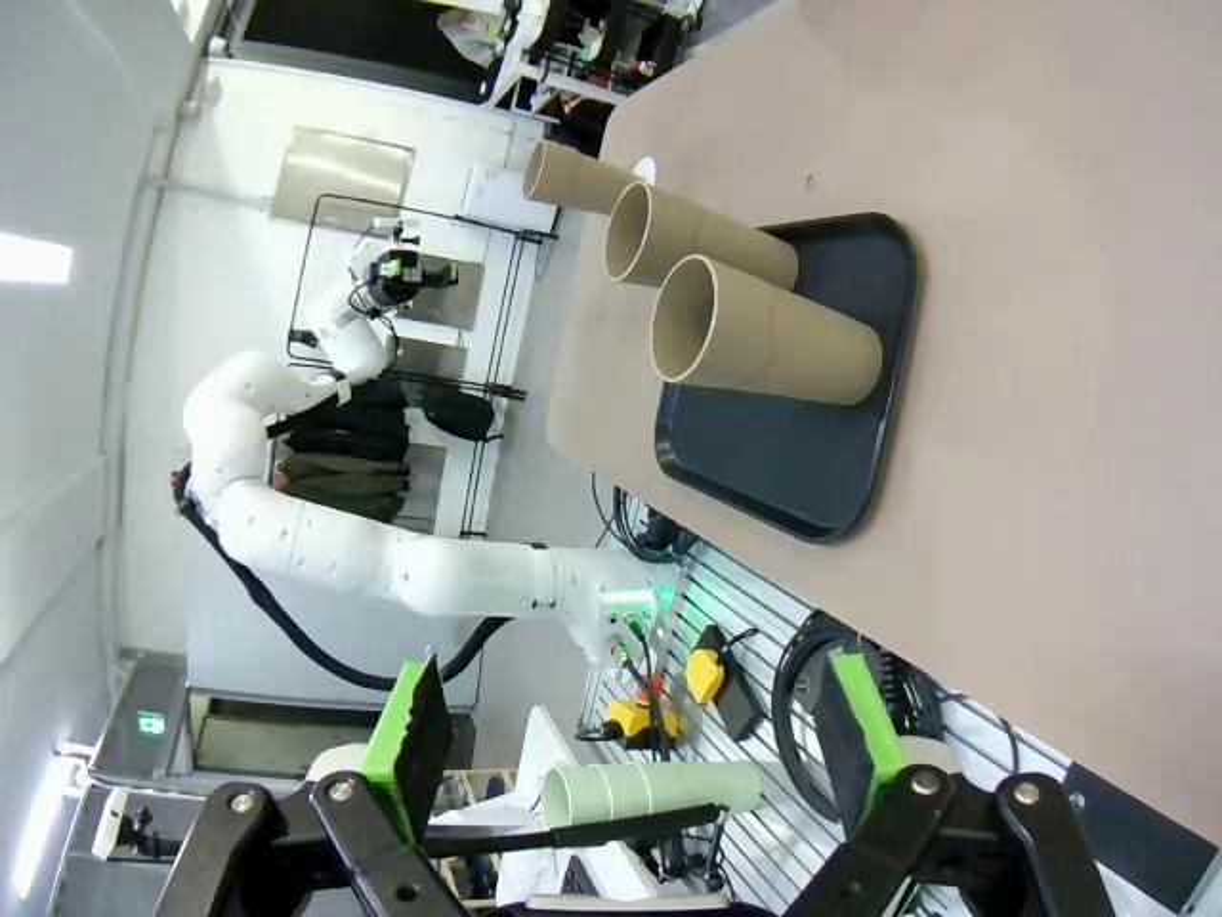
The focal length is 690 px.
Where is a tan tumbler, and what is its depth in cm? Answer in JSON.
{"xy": [736, 333], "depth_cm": 41.7}
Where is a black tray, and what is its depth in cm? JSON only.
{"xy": [791, 463], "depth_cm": 57.4}
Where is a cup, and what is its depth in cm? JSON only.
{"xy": [562, 176], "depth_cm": 84.5}
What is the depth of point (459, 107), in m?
3.92
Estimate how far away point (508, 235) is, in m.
4.18
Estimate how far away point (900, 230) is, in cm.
46.4
